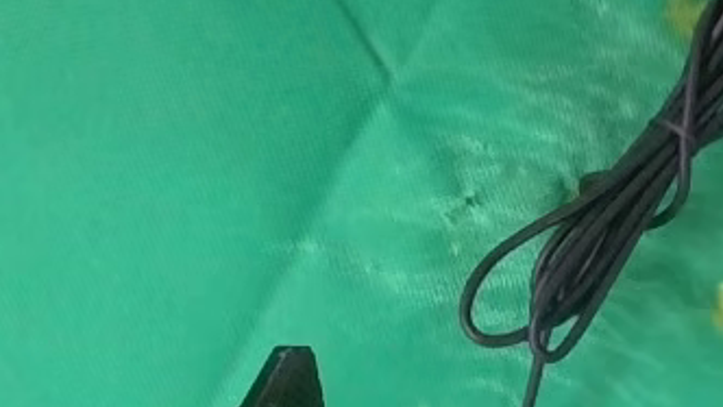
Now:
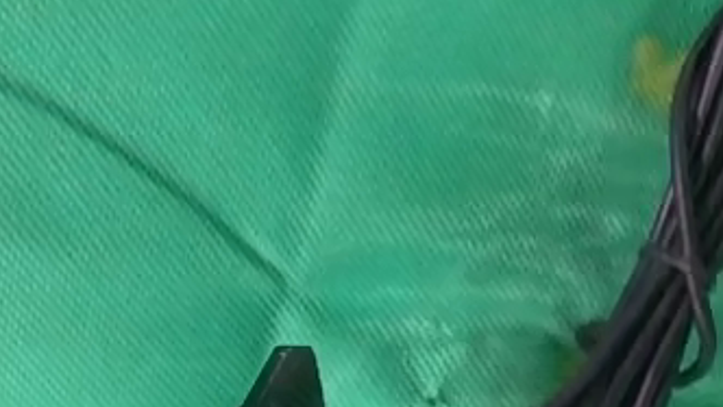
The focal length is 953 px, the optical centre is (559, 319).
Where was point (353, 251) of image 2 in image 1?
[444, 74]
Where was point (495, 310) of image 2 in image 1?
[528, 146]
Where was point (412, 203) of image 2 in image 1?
[494, 51]
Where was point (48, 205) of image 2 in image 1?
out of view
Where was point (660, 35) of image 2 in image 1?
out of view
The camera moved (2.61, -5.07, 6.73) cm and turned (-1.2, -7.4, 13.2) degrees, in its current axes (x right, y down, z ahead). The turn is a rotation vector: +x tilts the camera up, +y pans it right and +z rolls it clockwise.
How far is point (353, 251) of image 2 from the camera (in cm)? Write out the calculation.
Match in image 1: (444, 74)
Lens distortion: small
Without the rotation = (444, 74) rotated by (1.2, 7.4, -13.2) degrees = (512, 74)
Shift in y = 74 - 251 = -177 px
Pixels from centre = 74 - 319 = -245 px
Depth = (focal length * move down - pixels from centre * move ahead) / shift = (953 * (-5.07) - (-245) * 6.73) / (-177) = (-4831.71 - (-1648.85)) / (-177) = -3182.86 / (-177) = 18.0 cm
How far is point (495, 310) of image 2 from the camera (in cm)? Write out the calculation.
Match in image 1: (528, 146)
Lens distortion: small
Without the rotation = (528, 146) rotated by (1.2, 7.4, -13.2) degrees = (609, 123)
Shift in y = 123 - 310 = -187 px
Pixels from centre = 123 - 319 = -196 px
Depth = (focal length * move down - pixels from centre * move ahead) / shift = (953 * (-5.07) - (-196) * 6.73) / (-187) = (-4831.71 - (-1319.08)) / (-187) = -3512.63 / (-187) = 18.8 cm
